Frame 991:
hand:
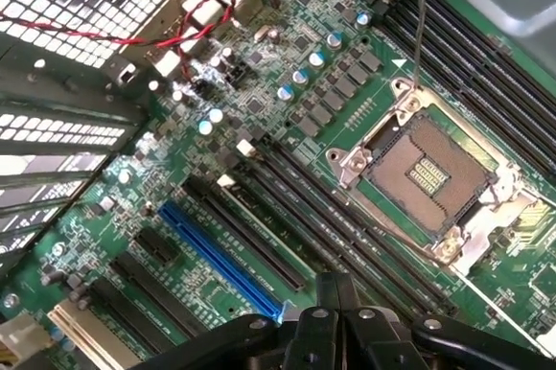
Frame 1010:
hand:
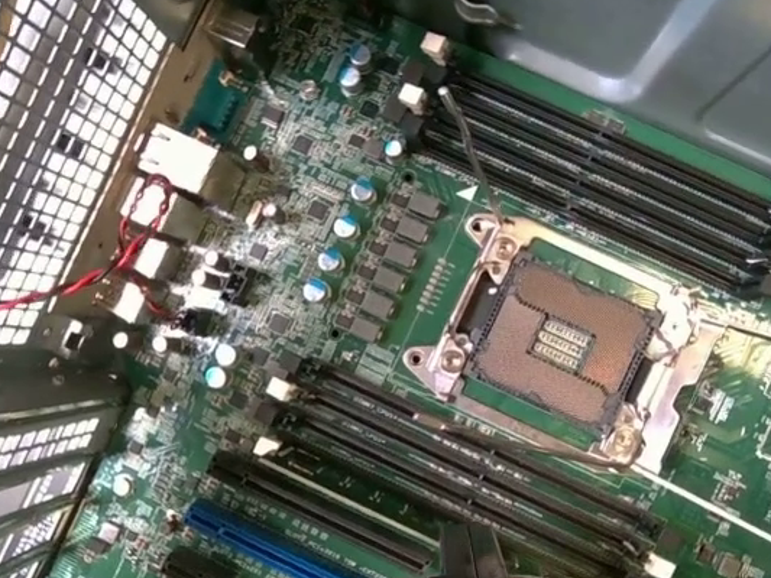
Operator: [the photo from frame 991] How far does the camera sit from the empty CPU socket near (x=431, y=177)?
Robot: 9 in
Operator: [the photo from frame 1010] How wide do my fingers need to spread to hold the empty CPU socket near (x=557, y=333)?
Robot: 2 in
